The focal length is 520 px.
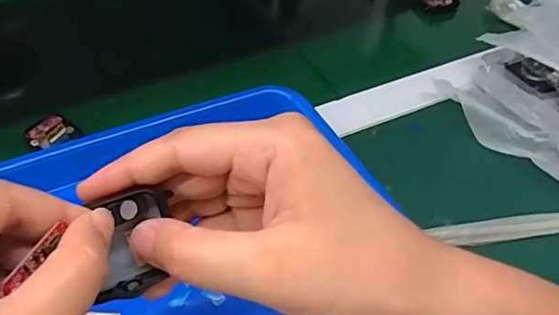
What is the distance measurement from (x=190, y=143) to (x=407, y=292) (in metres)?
0.09

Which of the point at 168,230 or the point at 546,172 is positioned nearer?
the point at 168,230

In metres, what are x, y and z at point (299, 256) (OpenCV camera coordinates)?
(0.006, 0.032, 0.178)

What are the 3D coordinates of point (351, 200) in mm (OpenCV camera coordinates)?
(24, 14, 186)

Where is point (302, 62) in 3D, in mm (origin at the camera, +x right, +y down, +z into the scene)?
(88, -384, 2082)

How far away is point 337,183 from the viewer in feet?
0.61

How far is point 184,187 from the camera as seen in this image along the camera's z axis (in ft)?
0.67

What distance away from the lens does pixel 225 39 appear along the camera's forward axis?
2.13m

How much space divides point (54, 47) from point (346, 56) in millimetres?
1153

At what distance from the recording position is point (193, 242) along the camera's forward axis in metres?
0.18

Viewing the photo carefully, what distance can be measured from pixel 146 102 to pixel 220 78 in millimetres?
345

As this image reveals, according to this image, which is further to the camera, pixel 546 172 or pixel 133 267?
pixel 546 172

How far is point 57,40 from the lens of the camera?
1.98 metres

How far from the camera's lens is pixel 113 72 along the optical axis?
2.15 m

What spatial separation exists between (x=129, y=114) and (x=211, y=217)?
84.63 inches

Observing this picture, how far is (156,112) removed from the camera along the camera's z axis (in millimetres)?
2273

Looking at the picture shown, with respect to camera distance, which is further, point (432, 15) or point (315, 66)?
point (315, 66)

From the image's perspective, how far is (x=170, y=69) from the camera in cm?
218.6

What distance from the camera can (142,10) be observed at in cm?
203.7

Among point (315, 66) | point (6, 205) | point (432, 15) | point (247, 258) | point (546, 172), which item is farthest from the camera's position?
point (315, 66)

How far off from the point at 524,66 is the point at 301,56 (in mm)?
1611

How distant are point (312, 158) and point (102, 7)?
2053 mm

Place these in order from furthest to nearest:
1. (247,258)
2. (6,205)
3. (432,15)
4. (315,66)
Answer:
(315,66) > (432,15) > (247,258) > (6,205)
